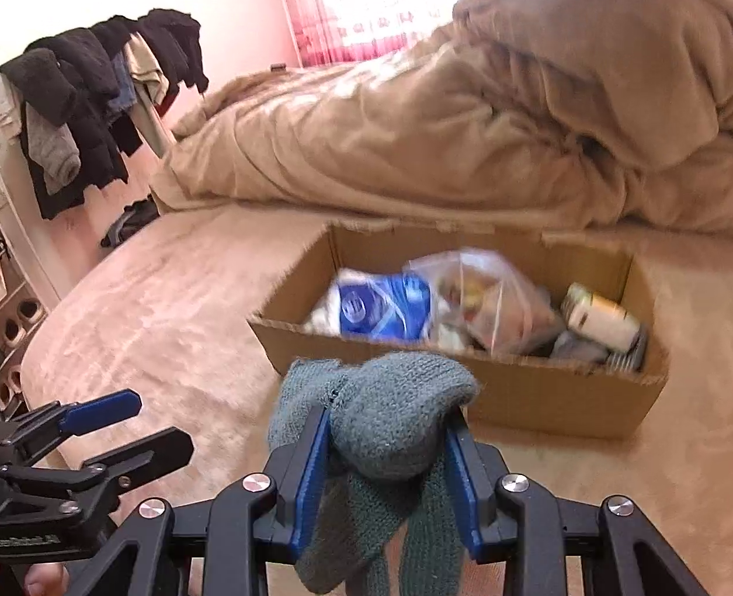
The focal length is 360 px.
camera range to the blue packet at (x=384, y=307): 22.7cm
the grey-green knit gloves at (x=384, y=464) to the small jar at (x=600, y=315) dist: 17.1cm
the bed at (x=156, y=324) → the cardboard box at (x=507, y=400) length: 38.0cm
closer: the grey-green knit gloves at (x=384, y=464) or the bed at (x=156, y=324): the grey-green knit gloves
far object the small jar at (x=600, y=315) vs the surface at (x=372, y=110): the surface at (x=372, y=110)
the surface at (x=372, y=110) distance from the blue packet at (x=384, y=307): 31.3cm
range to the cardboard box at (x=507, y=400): 17.9cm
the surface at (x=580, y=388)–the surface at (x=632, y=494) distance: 8.2cm
